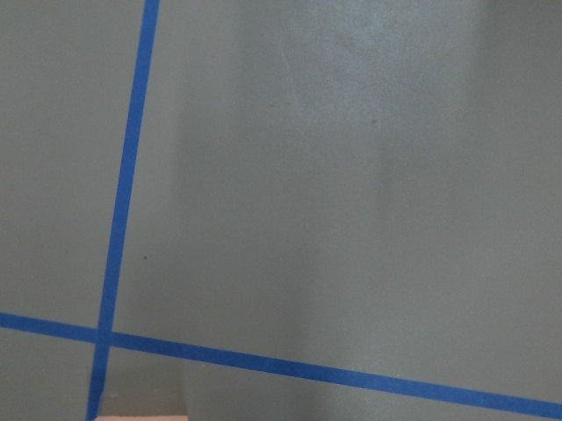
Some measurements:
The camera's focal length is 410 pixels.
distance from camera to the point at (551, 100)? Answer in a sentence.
Measured from the camera, the point at (551, 100) is 0.254 meters away.
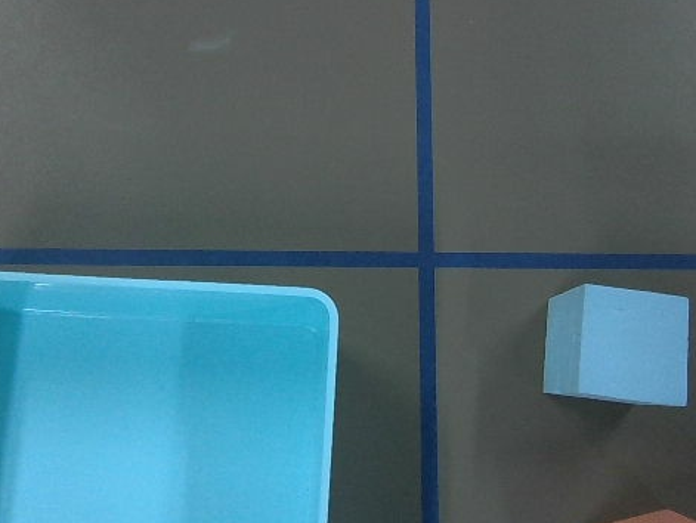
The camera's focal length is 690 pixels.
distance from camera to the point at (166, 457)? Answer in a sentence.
Measured from the camera, the point at (166, 457) is 0.412 meters away.
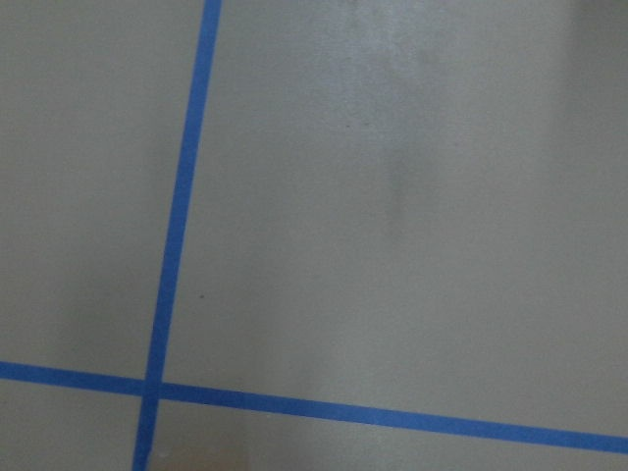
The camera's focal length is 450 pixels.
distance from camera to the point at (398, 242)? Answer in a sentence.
Measured from the camera, the point at (398, 242) is 0.270 meters away.
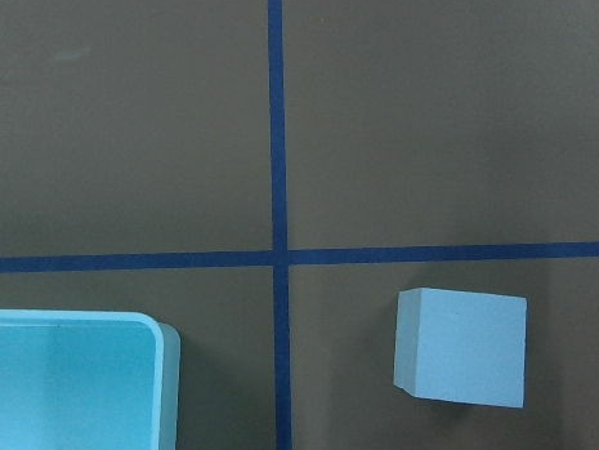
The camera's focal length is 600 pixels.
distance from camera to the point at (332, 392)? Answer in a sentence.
Measured from the camera, the point at (332, 392) is 0.387 meters away.
